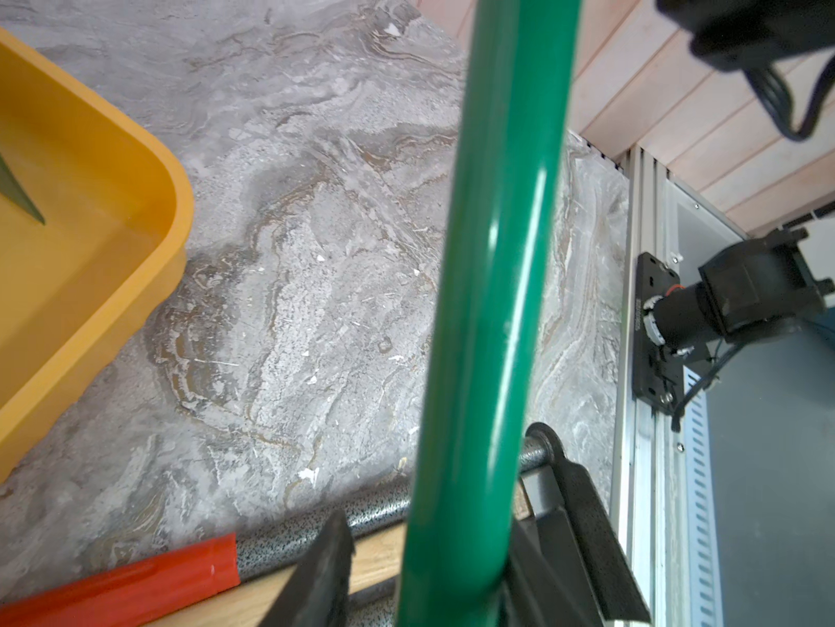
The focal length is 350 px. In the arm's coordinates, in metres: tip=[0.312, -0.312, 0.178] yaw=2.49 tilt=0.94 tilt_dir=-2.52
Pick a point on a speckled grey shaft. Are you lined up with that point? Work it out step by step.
Speckled grey shaft: pixel (277, 545)
Where the gripper would land if it went straight down: (419, 519)
Gap right in the picture ~ -0.031 m
Gap up in the picture ~ -0.020 m
Picture right, in the arm's axes = (cos(yaw), sin(yaw)) = (cos(2.49), sin(2.49)) = (-0.795, 0.606)
Picture up, in the arm's axes = (-sin(yaw), cos(yaw)) = (-0.606, -0.795)
Move = gap right * picture right + gap up * picture up = -0.031 * (-0.795, 0.606) + (-0.020) * (-0.606, -0.795) = (0.037, -0.003) m
Target = tip + move = (0.312, -0.312) + (0.037, -0.003) = (0.349, -0.315) m
Length of the move = sqrt(0.037**2 + (-0.003)**2) = 0.037 m
Lined up (within 0.02 m)? 0.037 >= 0.02, so no
